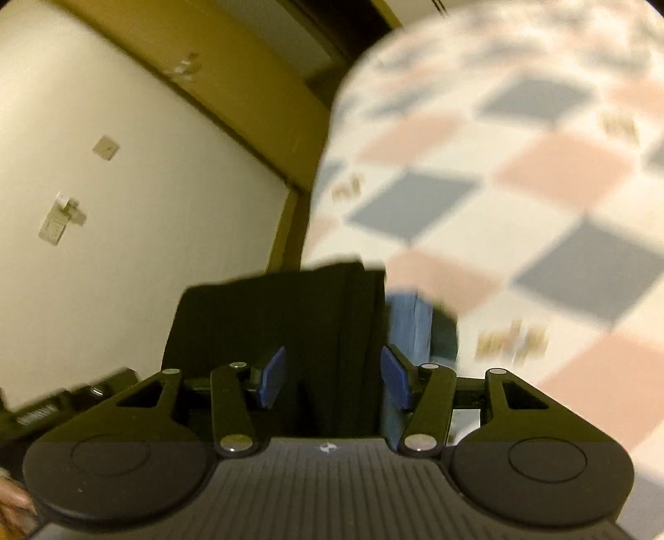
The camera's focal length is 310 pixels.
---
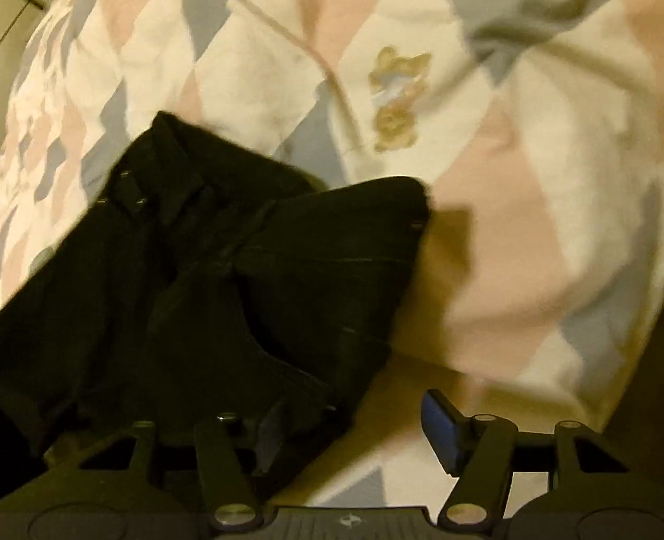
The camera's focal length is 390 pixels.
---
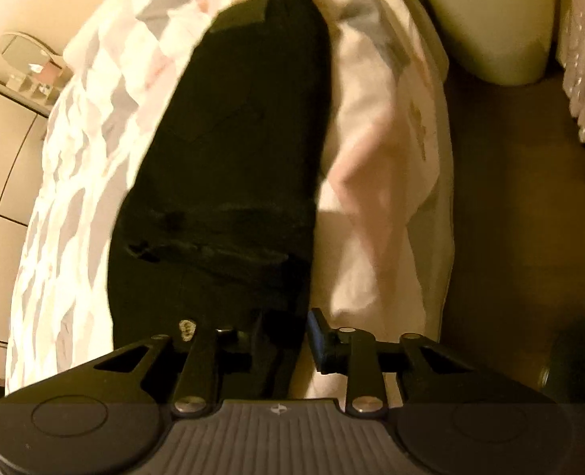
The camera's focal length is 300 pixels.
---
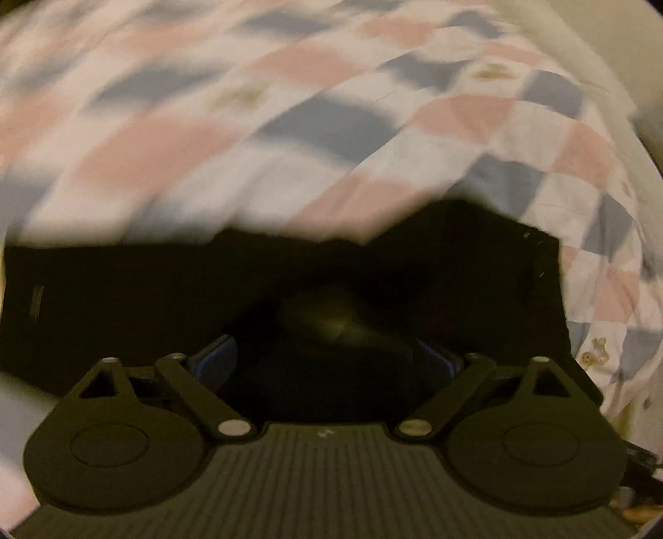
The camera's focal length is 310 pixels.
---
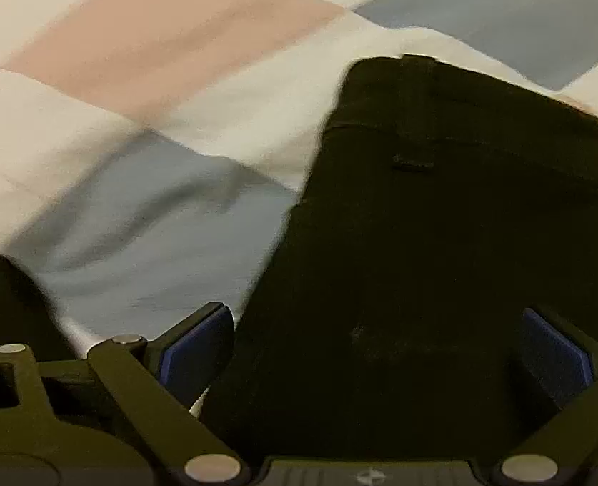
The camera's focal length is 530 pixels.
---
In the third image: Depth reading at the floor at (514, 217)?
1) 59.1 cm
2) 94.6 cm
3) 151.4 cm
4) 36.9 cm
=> 1
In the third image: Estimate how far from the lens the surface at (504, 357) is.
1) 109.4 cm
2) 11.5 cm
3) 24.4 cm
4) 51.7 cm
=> 4
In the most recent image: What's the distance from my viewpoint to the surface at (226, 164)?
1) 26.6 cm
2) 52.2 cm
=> 1
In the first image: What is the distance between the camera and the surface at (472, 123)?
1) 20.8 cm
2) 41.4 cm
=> 2
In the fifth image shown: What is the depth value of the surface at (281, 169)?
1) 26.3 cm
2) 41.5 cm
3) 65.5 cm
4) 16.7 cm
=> 1
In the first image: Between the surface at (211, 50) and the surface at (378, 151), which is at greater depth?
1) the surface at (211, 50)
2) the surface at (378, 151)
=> 1
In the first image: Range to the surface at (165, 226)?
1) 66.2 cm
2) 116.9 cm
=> 2
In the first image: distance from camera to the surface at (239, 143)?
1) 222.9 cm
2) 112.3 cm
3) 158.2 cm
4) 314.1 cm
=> 3
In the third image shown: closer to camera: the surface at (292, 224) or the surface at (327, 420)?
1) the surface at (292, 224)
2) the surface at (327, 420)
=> 2
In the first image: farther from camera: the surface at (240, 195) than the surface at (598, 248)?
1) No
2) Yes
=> 2
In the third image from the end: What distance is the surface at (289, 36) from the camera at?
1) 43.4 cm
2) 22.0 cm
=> 2
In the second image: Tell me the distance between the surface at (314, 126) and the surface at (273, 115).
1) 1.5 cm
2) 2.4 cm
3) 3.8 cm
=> 3
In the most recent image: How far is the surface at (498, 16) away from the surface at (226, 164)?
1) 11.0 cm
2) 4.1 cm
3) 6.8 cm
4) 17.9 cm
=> 4
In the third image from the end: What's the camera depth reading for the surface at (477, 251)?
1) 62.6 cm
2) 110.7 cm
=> 1
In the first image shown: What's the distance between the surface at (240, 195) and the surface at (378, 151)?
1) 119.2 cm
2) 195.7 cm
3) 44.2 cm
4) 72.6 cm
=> 1
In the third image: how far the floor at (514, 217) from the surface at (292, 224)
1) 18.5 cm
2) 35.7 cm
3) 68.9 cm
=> 3
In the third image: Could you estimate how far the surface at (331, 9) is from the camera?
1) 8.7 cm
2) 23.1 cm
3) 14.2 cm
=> 2
